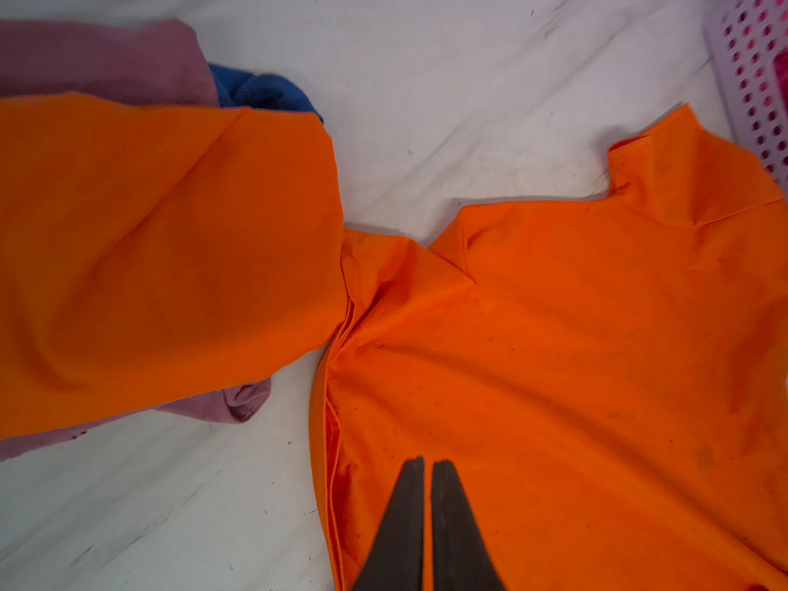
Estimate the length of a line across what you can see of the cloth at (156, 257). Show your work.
Actual span ≈ 15.4 cm
Edge pixels: (156, 108), (156, 405)
Span in pixels = 405 - 108 = 297 px
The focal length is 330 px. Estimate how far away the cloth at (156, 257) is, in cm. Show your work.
Distance from the camera = focal length · actual span / span in pixels = 330 · 15.4 / 297 = 17.1 cm
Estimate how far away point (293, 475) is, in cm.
24.9
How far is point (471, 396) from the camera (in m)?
0.274
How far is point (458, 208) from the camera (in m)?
0.301
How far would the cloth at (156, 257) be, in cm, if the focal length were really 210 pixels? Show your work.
Distance from the camera = focal length · actual span / span in pixels = 210 · 15.4 / 297 = 10.9 cm
